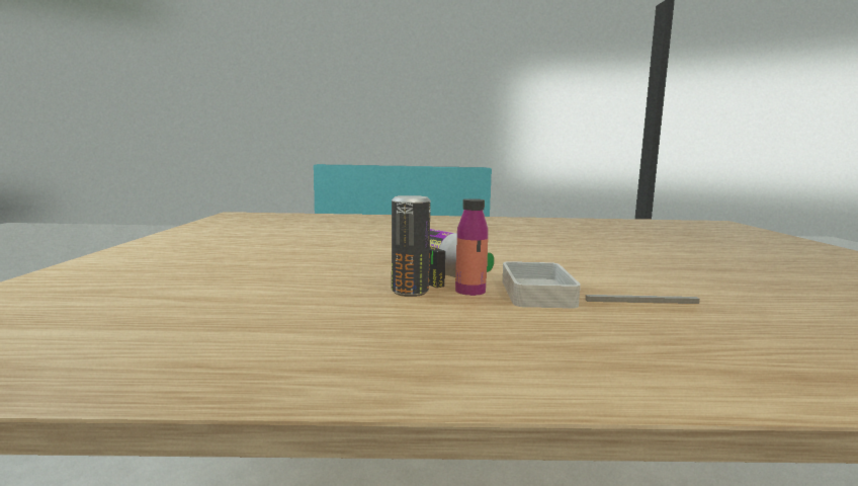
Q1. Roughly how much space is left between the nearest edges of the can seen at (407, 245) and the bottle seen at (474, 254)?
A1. 3.8 cm

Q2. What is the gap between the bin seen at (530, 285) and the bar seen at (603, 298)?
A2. 1.7 cm

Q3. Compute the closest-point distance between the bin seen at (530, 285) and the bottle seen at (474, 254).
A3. 3.0 cm

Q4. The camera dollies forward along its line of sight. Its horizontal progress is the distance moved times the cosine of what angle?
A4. 11 deg

